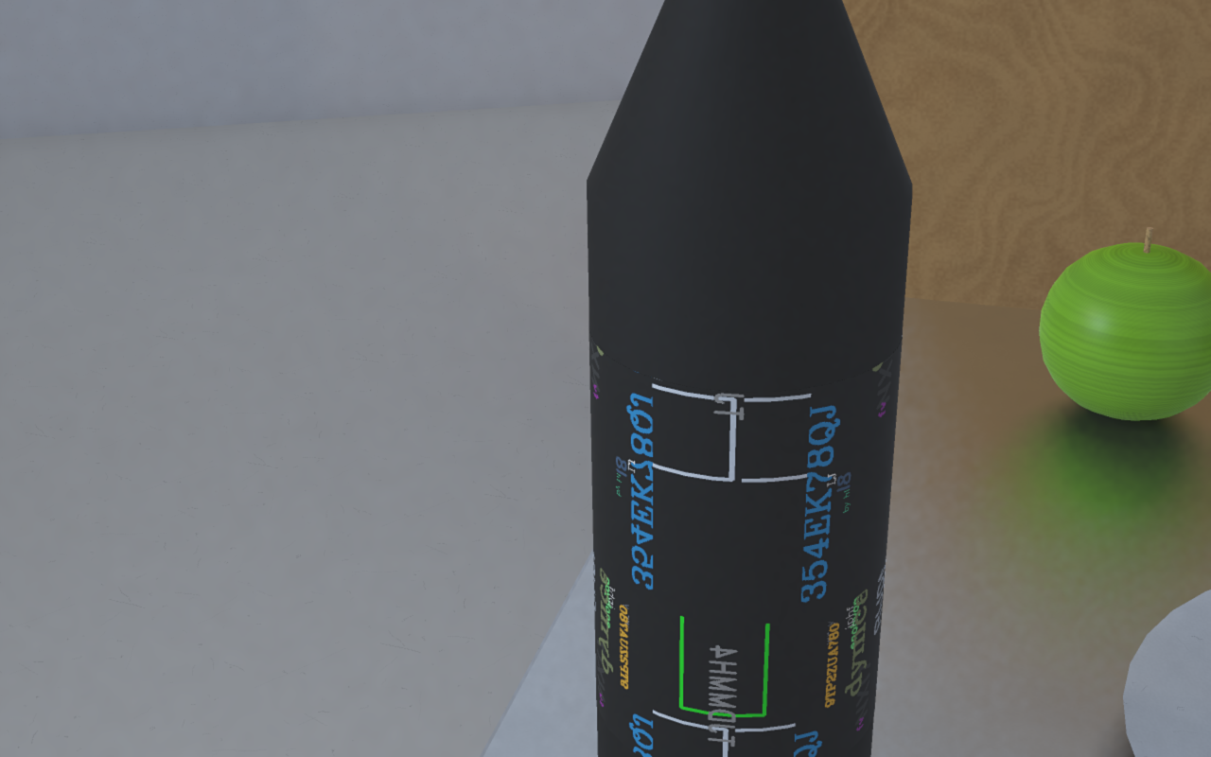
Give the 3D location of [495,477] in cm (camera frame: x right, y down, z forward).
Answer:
(-16.0, 14.4, 232.3)

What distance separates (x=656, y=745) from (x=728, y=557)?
0.206 ft

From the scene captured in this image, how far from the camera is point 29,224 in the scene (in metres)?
3.310

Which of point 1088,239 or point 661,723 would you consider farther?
point 1088,239

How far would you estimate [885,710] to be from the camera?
0.493m

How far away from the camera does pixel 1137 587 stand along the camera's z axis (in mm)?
552

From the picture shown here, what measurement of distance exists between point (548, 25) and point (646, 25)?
0.250 m

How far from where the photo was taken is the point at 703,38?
341 mm

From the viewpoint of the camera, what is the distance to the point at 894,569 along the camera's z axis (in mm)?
564

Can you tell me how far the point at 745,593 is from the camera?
37.9 cm

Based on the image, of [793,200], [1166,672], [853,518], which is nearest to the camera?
[793,200]

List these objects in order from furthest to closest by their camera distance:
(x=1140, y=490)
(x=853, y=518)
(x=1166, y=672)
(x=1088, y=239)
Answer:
(x=1088, y=239)
(x=1140, y=490)
(x=1166, y=672)
(x=853, y=518)

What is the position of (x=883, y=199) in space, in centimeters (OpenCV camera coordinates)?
(6.1, -3.9, 35.1)

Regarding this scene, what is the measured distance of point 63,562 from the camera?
213.0 centimetres

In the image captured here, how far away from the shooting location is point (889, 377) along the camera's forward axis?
374mm

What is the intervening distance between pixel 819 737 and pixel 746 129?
15.9cm

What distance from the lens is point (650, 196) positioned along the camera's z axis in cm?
34.8

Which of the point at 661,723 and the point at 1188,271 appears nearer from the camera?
the point at 661,723

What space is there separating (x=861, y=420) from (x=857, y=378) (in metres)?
0.012

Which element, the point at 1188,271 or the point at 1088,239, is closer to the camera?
the point at 1188,271

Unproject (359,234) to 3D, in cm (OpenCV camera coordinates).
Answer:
(-49.9, -29.2, 323.3)

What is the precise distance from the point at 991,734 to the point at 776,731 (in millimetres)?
114

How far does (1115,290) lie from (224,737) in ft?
4.577
